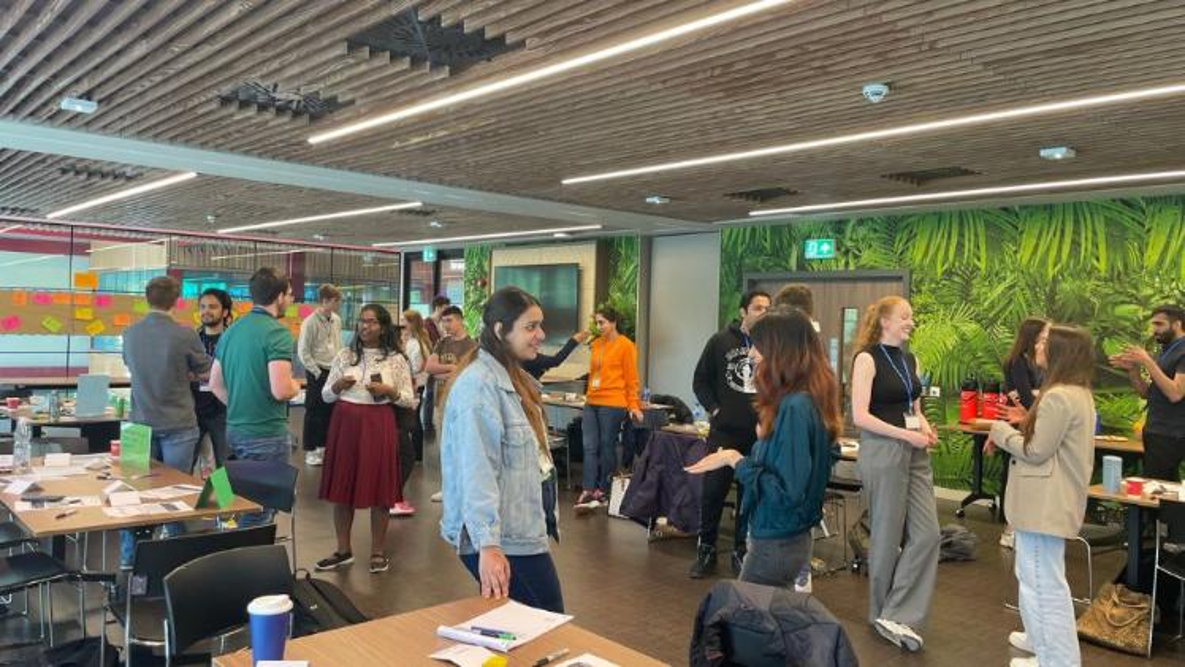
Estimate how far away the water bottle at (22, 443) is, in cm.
423.8
